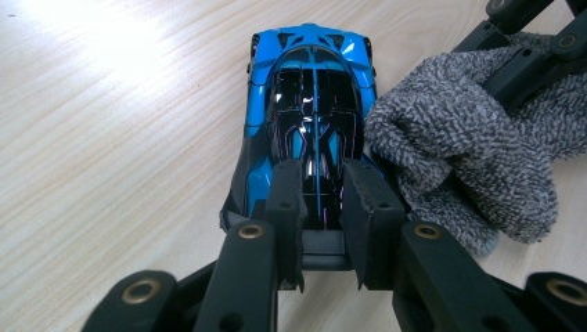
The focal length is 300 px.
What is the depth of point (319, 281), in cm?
12.2
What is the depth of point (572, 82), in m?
0.12
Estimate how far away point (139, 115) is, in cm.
16.4
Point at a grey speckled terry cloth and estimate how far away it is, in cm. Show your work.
Pixel: (471, 154)
Edges: (429, 58), (555, 209)
Span in the image = √((555 - 429)² + (209 - 58)²) = 197 px
True span ≈ 7.4 cm
Depth = focal length × true span / span in the image = 300 × 7.4 / 197 = 11.3 cm
